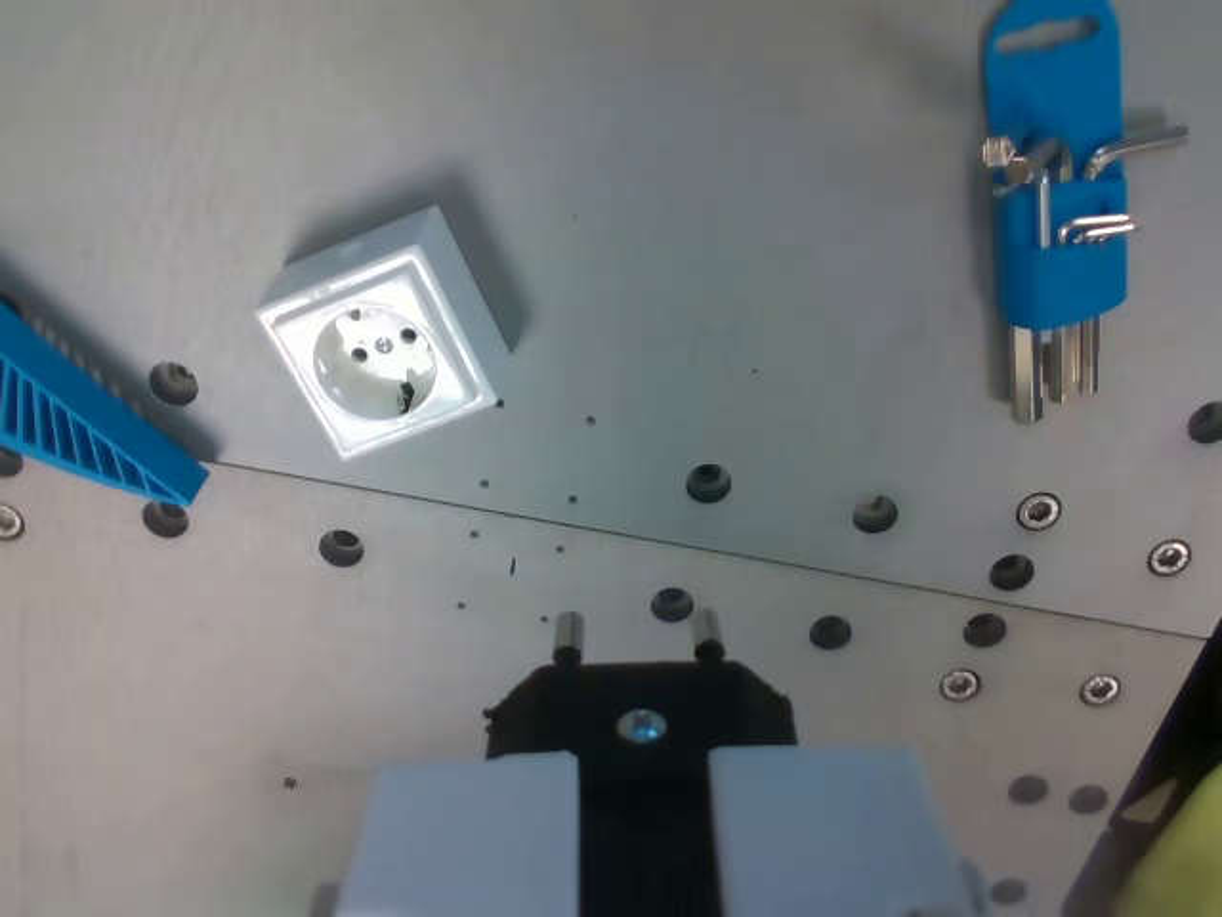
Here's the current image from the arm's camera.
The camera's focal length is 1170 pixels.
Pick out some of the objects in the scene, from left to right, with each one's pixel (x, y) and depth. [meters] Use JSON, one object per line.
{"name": "blue plastic part", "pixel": [54, 413], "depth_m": 0.419}
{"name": "white power socket", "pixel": [388, 335], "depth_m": 0.400}
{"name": "blue hex key set", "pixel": [1056, 148], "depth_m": 0.387}
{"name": "blue plastic part", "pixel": [1072, 94], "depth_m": 0.395}

